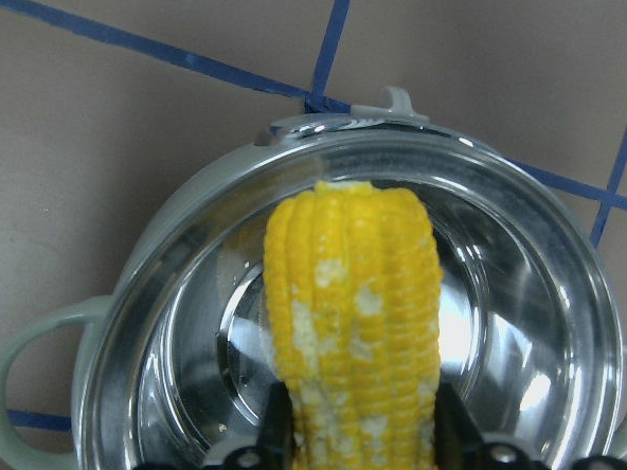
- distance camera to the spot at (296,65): 30.5 cm
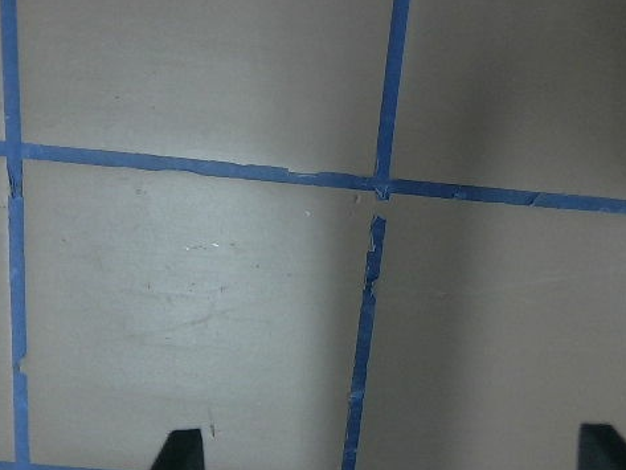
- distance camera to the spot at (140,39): 37.7 cm
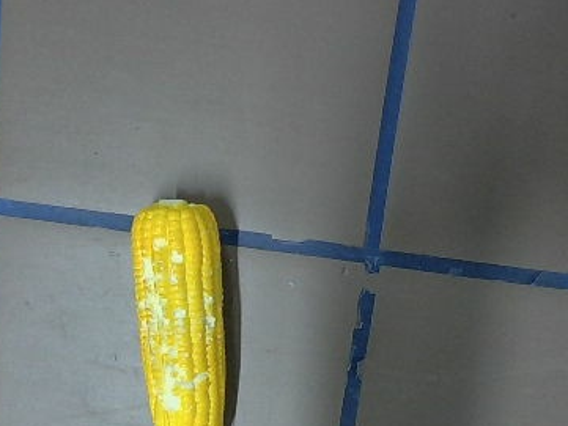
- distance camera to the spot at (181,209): 40.4 cm
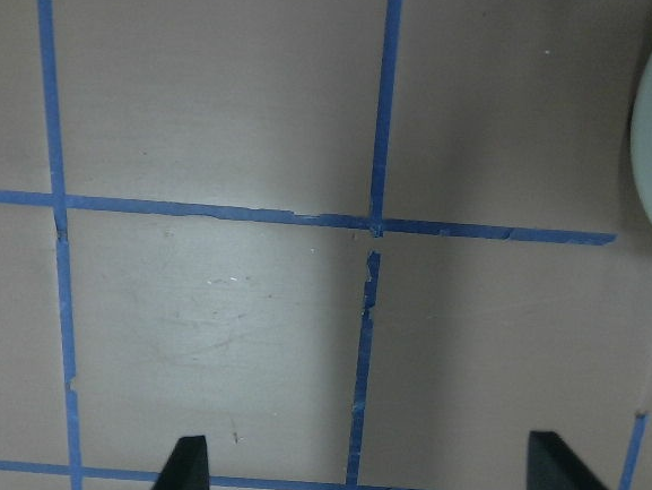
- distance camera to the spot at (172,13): 35.9 cm
